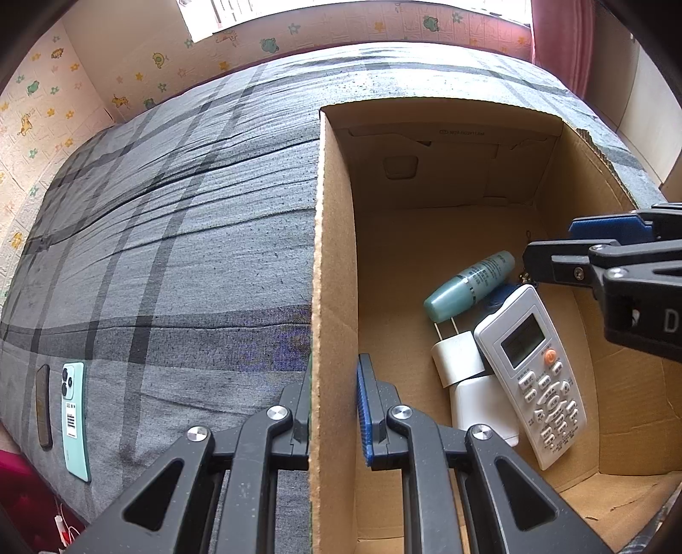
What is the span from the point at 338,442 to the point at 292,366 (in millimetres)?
113

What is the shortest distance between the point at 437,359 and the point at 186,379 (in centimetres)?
20.1

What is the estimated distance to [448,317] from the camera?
0.558 feet

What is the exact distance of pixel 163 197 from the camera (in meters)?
0.326

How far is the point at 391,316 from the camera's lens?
0.192 m

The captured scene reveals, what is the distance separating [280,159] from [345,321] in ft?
0.949

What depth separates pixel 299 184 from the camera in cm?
27.7

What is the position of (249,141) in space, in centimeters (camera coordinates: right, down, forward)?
(-13.9, -24.6, 35.2)

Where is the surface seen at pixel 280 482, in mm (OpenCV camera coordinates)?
(-40, 133, 148)

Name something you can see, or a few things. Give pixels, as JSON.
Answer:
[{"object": "dark flat bar", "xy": [43, 407]}, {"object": "mint-green phone", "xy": [75, 420]}]

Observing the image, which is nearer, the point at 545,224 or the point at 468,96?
the point at 545,224

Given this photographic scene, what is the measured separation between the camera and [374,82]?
0.384 m

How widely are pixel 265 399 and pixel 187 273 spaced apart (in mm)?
161

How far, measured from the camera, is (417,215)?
0.230 metres

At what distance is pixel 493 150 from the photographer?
170 millimetres

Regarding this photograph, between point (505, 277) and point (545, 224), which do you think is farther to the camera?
point (545, 224)

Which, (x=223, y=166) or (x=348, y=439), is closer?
(x=348, y=439)

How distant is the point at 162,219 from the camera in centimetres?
29.9
